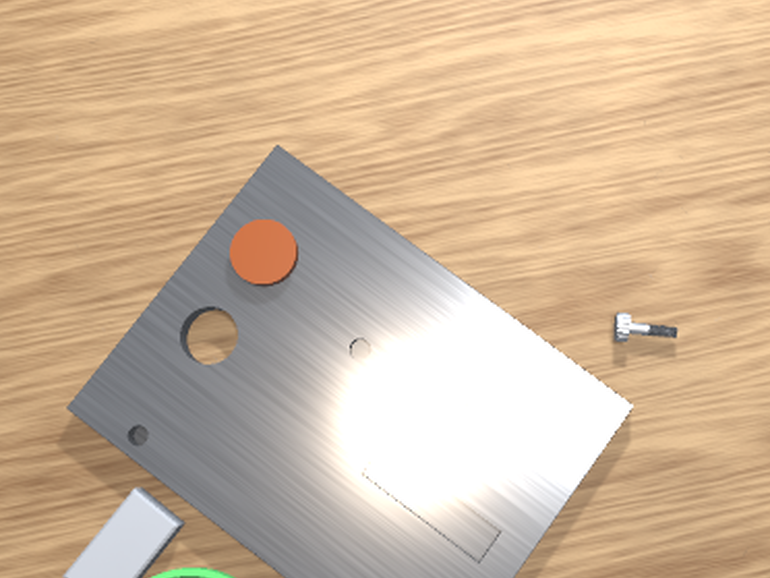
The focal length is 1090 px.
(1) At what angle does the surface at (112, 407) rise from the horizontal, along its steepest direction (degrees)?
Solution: 0
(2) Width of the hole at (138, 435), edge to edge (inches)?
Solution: 0.4
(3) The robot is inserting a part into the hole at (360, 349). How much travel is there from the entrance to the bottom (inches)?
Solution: 0.3
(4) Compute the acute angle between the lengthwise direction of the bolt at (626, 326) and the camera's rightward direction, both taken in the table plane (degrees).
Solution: 6
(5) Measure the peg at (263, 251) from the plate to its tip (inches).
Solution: 0.3
